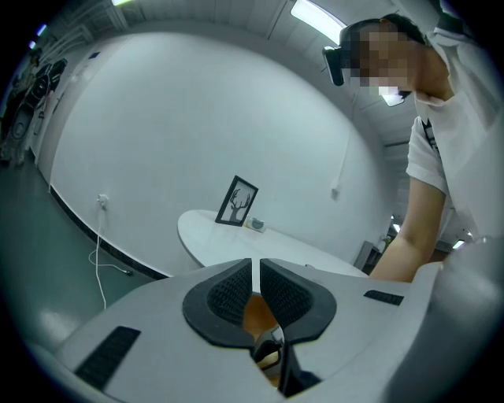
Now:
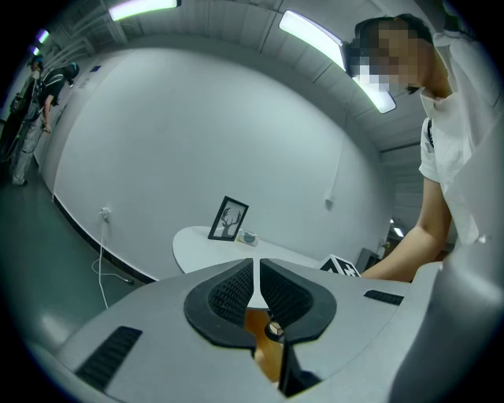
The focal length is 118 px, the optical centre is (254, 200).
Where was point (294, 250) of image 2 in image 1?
[299, 240]
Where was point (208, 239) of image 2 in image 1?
[215, 223]
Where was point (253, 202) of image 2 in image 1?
[259, 188]
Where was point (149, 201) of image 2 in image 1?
[149, 186]
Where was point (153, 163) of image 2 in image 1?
[155, 146]
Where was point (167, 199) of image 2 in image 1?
[169, 184]
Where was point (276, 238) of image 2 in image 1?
[282, 227]
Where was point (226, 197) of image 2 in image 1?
[236, 177]
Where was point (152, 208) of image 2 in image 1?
[153, 194]
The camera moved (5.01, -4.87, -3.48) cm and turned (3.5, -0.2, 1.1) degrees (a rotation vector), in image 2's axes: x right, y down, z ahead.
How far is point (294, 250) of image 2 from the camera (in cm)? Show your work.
In image 1: (299, 240)
Lens distortion: small
Corrected for the turn = (299, 240) rotated by (-3.5, 0.2, -1.1) degrees = (301, 247)
Disparity in x = 301 − 294 = 7 px, too small to triangulate
Depth by eye ≈ 96.8 cm
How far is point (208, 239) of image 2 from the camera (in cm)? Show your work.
In image 1: (215, 223)
Lens distortion: small
Corrected for the turn = (215, 223) rotated by (-3.5, 0.2, -1.1) degrees = (215, 231)
Disparity in y = 231 − 239 = -8 px, too small to triangulate
Depth by eye ≈ 48.1 cm
